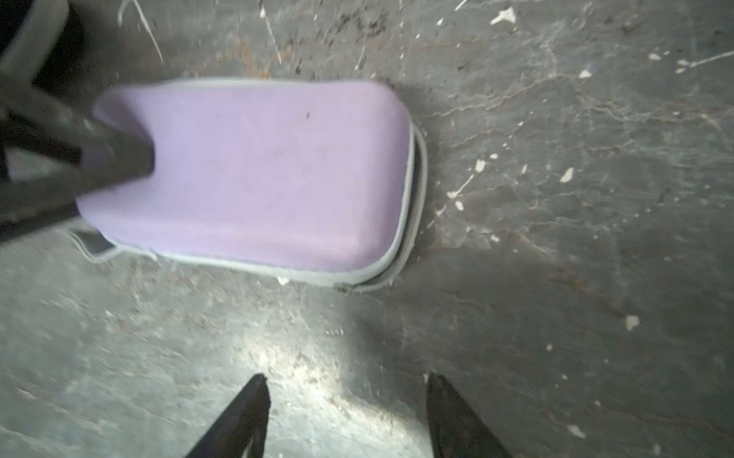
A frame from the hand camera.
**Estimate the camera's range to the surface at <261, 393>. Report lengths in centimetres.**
9

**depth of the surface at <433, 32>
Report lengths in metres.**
0.15

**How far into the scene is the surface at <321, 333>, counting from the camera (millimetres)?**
140

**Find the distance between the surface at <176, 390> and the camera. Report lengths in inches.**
6

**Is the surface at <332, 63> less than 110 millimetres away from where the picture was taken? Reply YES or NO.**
NO

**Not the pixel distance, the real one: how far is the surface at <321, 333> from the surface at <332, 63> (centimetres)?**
14

